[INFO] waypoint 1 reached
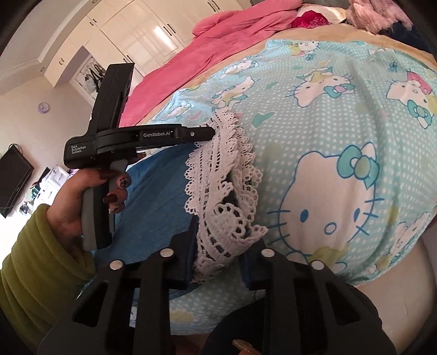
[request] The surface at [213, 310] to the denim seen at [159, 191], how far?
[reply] 143 mm
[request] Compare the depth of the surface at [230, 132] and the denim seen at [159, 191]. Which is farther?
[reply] the denim seen at [159, 191]
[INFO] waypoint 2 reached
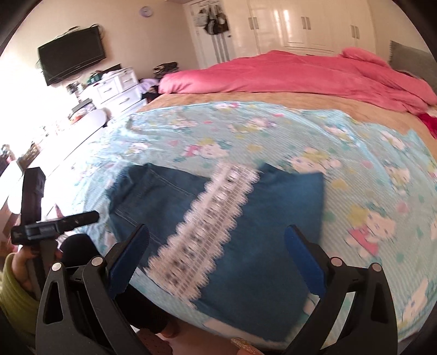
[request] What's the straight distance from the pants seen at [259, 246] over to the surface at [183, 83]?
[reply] 900 mm
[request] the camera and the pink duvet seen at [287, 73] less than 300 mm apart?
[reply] no
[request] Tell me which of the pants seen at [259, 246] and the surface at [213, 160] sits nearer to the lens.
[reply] the pants seen at [259, 246]
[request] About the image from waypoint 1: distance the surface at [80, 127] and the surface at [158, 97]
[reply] 2621 mm
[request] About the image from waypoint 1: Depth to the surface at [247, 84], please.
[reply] 275 mm
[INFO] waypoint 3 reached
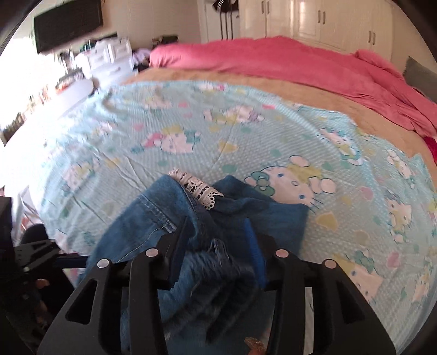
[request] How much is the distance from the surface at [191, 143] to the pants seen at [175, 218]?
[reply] 171 mm
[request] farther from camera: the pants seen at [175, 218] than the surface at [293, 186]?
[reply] no
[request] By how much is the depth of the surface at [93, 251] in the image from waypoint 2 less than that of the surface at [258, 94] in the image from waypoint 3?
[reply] 163 mm
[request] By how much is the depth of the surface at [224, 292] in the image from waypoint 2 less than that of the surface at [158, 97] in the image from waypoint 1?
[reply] 553 mm
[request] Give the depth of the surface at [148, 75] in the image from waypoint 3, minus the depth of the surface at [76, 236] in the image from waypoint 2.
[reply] 419 mm
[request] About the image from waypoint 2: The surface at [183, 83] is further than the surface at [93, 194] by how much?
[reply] 460 mm
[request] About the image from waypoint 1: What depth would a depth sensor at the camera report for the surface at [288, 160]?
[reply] 124 mm
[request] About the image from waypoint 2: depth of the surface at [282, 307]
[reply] 126 mm
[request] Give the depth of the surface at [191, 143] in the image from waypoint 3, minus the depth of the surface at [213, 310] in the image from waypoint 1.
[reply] 179 mm
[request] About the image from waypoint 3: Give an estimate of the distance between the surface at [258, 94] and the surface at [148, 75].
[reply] 612 mm
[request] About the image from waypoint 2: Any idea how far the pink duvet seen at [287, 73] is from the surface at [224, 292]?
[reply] 811 mm
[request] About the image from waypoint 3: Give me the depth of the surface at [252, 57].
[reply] 529 mm
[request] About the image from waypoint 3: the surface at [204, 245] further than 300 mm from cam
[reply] no
